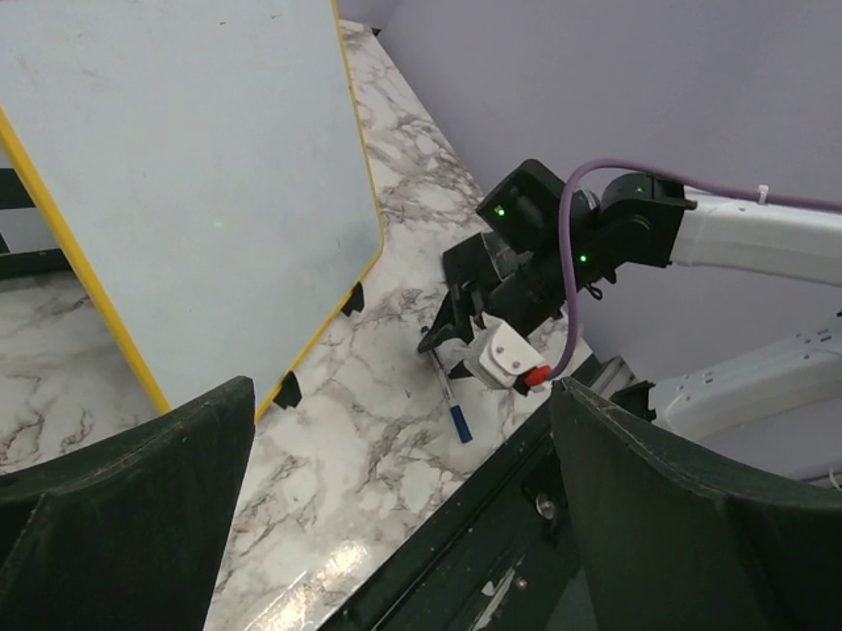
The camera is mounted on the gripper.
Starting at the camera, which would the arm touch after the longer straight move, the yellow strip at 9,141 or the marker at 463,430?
The marker.
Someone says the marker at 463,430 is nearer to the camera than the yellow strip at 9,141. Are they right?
No.
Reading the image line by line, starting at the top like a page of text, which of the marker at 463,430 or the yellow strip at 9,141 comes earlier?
The yellow strip.
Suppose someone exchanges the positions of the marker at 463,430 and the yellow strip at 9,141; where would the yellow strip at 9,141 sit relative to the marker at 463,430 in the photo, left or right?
Right.
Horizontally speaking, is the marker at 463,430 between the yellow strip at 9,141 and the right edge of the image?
Yes.
